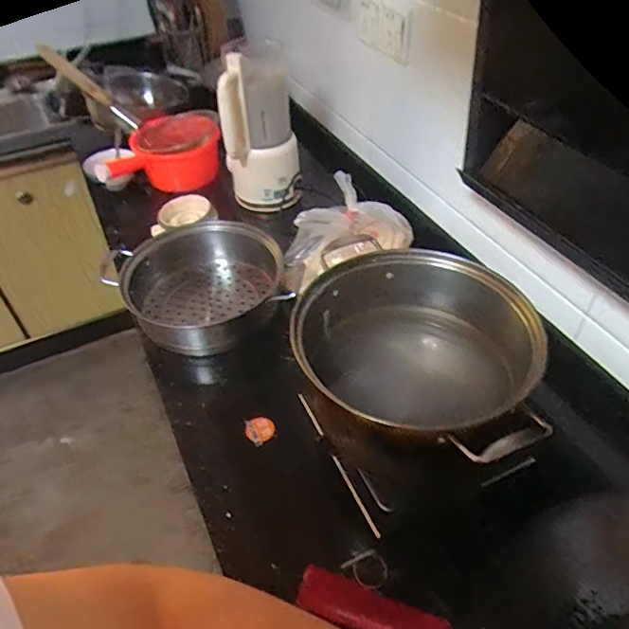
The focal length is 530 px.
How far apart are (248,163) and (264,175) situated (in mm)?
41

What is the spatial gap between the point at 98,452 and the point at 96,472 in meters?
0.058

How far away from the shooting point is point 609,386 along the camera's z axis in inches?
30.11

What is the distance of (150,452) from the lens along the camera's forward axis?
63.85 inches

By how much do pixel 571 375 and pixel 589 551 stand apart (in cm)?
33.7

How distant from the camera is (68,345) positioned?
6.277 feet

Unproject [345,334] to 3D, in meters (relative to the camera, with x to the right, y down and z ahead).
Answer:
(0.042, 0.028, 0.723)

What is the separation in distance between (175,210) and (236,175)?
0.151m

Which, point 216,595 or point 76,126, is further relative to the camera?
point 76,126

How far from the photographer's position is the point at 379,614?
438 millimetres

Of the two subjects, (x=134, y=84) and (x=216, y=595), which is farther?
(x=134, y=84)

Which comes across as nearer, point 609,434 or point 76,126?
point 609,434

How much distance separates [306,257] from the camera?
92.4cm

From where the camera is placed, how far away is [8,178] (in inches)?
56.81

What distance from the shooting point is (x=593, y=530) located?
0.513 m

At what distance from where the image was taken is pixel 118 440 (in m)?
1.626

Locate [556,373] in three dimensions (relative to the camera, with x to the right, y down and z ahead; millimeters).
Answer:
(363, 89, 799)

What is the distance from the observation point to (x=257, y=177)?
1.092m

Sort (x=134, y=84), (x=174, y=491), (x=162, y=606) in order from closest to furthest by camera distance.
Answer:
1. (x=162, y=606)
2. (x=134, y=84)
3. (x=174, y=491)

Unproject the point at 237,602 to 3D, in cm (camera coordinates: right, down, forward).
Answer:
(-4.6, 17.0, 31.5)

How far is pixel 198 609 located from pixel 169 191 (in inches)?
41.79

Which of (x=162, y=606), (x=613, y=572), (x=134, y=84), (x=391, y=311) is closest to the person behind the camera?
(x=162, y=606)

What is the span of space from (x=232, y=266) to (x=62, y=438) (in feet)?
3.415
